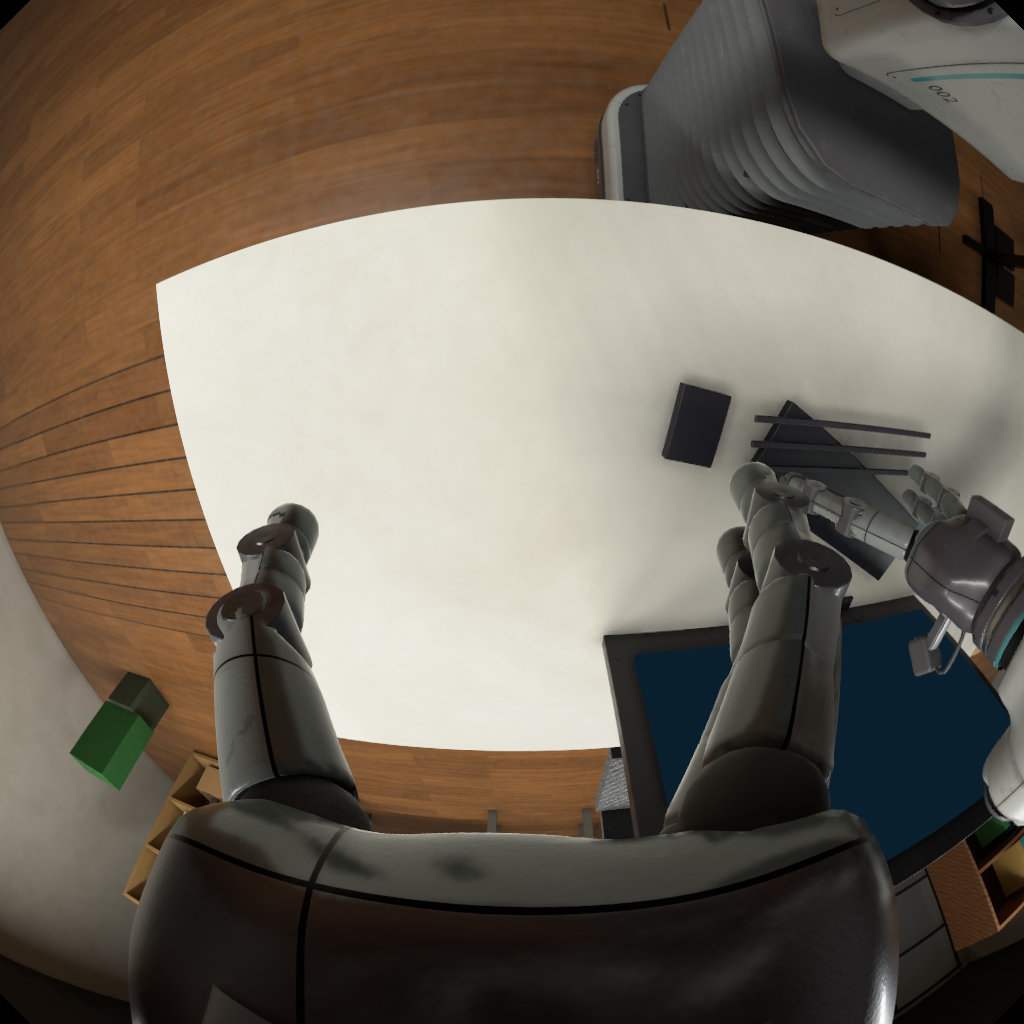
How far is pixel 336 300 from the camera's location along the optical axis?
1.469 feet

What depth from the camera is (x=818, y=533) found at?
558 millimetres

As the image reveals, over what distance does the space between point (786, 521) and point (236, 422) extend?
2.138ft

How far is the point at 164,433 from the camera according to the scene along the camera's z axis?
50.62 inches

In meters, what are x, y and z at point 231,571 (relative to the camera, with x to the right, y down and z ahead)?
(-0.505, 0.107, 0.643)

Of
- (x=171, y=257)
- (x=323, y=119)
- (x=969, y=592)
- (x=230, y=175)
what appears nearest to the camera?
(x=969, y=592)

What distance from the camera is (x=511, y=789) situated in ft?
7.53

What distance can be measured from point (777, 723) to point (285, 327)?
595 mm

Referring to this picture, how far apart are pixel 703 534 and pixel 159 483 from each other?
6.516 ft

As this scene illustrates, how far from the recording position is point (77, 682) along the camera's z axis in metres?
2.22

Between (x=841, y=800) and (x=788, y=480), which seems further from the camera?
(x=841, y=800)

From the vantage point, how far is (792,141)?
268 millimetres

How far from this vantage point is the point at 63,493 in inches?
56.22

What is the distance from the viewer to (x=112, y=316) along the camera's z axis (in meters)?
1.05

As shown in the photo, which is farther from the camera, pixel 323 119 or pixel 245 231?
pixel 245 231

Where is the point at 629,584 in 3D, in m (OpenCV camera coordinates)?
(0.179, 0.111, 0.624)

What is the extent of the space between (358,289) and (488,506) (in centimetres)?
33.0

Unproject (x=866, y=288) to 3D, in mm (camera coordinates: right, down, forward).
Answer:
(508, -320, 395)

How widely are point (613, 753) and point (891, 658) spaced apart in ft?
3.13

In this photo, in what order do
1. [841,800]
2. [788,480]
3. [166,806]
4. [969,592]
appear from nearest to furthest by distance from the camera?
1. [969,592]
2. [788,480]
3. [841,800]
4. [166,806]

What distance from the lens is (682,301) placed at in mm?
439

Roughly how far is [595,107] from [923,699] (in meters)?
1.58

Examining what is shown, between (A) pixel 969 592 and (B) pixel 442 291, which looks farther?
(B) pixel 442 291
